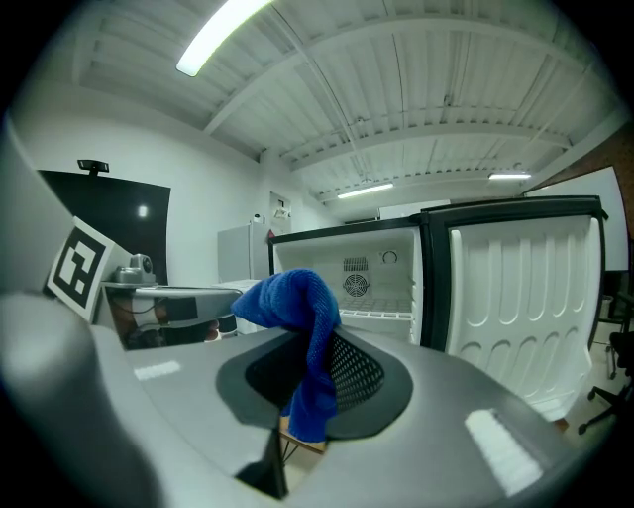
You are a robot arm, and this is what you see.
In the real scene, the blue cloth located at <298, 318> and the point at <208, 233> are separated by 1.78 m, point to point.
The nearer to the camera, of the blue cloth located at <298, 318> and the point at <228, 148>, is the blue cloth located at <298, 318>.
In the real scene, the point at <228, 148> and the point at <266, 197> are separated by 0.89 m, point to point.
Looking at the point at <187, 322> and the point at <266, 197>, the one further back is the point at <266, 197>.
